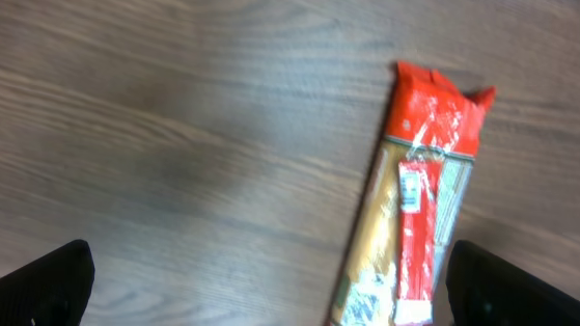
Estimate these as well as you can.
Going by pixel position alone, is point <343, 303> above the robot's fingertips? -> no
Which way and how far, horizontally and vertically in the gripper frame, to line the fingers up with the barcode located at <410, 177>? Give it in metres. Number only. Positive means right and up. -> (0.121, -0.078)
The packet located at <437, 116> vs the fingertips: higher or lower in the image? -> higher
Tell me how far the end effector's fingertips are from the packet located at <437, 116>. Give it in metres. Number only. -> 0.236
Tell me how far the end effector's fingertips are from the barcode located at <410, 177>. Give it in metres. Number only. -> 0.220
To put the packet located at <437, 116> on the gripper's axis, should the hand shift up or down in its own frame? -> down
